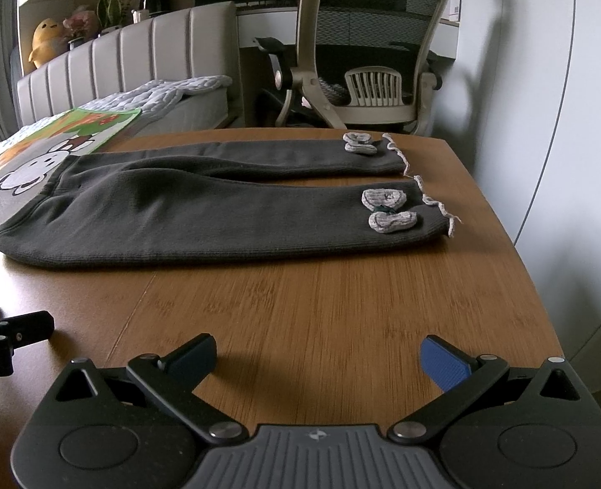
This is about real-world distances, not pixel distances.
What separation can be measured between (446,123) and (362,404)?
1420 mm

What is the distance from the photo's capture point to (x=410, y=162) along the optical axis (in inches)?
13.04

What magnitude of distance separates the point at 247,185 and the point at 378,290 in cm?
15.0

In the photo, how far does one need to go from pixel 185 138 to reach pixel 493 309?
43.5cm

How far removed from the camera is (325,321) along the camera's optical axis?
165 millimetres

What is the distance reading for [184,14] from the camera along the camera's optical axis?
3.203ft

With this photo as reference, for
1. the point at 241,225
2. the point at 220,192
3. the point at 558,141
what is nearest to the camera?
the point at 241,225

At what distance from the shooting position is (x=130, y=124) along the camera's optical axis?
52.3 cm

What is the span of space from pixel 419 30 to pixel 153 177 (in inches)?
36.74

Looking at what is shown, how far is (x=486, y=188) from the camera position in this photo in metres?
0.898

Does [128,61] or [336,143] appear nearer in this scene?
[336,143]

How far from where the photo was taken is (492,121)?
81.9 cm

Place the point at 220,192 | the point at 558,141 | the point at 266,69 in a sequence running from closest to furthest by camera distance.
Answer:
the point at 220,192 → the point at 558,141 → the point at 266,69

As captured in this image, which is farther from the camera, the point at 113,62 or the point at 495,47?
the point at 113,62

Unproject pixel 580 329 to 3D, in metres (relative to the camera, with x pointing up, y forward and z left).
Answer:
(-0.161, 0.421, -0.563)

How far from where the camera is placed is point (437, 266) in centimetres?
19.7

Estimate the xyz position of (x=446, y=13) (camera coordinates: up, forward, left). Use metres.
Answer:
(1.048, 0.995, -0.626)

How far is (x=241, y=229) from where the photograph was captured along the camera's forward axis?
0.734 feet

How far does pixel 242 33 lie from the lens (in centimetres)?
109.3

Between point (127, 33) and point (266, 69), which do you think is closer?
point (127, 33)

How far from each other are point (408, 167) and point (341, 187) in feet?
0.343

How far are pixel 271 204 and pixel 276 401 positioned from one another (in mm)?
156

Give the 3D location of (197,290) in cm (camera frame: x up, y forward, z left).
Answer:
(-2.8, 18.7, 6.4)
